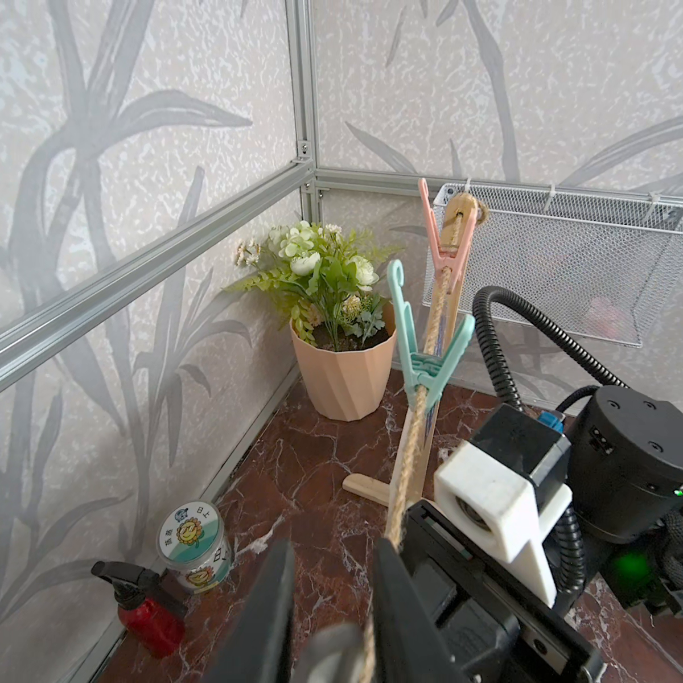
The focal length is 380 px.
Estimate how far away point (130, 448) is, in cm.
50.5
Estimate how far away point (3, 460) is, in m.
0.361
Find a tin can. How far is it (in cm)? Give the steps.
Location: (197, 556)
Opposite edges: (177, 508), (215, 584)
Size in pixels = √((215 - 177)² + (584 - 508)²) = 85 px
Physical size ≈ 11.0 cm
Distance from the camera = focal length · physical size / size in pixels = 380 · 11.0 / 85 = 49.2 cm
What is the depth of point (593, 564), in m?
0.221
